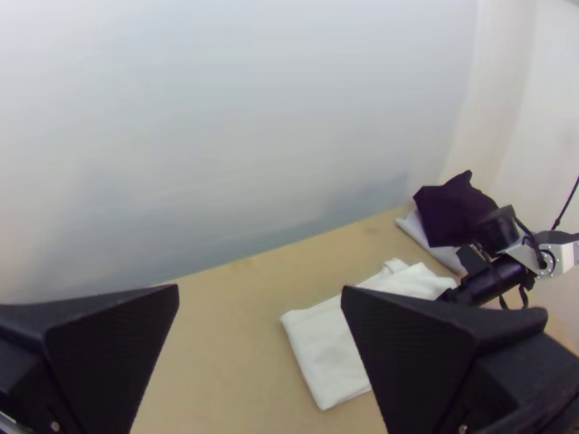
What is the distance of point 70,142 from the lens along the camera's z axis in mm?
337

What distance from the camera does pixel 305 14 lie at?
0.417 metres

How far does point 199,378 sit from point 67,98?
0.472m

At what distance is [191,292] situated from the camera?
446 mm

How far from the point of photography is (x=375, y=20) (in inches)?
19.11

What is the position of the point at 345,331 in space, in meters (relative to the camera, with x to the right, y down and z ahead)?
(0.094, 0.185, 0.420)

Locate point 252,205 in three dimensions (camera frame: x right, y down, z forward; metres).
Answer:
(-0.084, -0.026, 0.621)

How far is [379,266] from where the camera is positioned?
0.542 m

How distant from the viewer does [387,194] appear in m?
0.877

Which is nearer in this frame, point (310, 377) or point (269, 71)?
point (310, 377)

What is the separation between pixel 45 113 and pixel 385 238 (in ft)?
2.348

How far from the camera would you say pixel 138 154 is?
0.422 metres

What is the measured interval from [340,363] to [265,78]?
494 mm

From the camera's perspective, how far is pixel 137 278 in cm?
56.3

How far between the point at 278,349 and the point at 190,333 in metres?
0.138

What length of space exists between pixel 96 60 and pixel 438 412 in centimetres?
49.5

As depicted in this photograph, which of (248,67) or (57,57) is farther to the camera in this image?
(248,67)

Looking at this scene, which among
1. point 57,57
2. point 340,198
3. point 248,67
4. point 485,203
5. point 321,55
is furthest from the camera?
point 340,198

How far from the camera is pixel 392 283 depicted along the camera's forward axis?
0.439 m

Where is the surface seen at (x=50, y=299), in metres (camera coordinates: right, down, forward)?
(-0.557, 0.196, 0.451)

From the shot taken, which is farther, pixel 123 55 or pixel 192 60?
pixel 192 60

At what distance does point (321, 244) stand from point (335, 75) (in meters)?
0.361

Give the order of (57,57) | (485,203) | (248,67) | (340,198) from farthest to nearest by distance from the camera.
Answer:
(340,198), (485,203), (248,67), (57,57)
